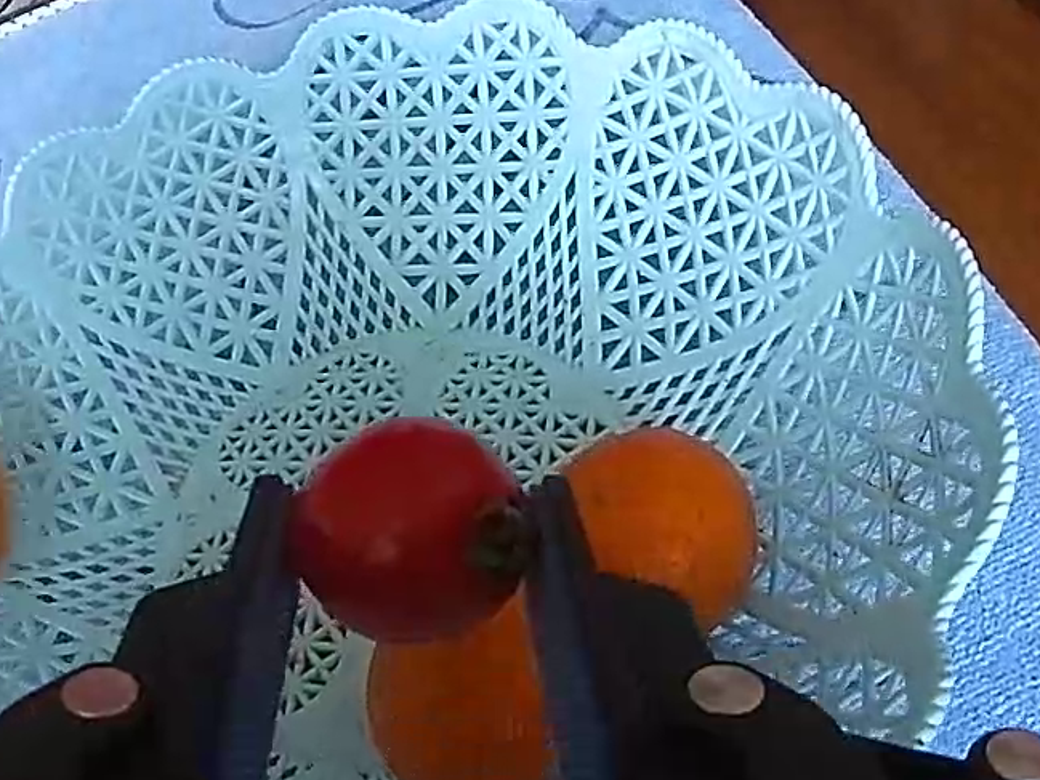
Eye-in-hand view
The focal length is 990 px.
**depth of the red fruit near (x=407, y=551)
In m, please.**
0.11 m

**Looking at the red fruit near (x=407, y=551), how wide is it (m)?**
0.03 m

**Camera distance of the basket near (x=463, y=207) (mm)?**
237 mm

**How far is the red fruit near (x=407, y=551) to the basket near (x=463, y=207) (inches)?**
5 in

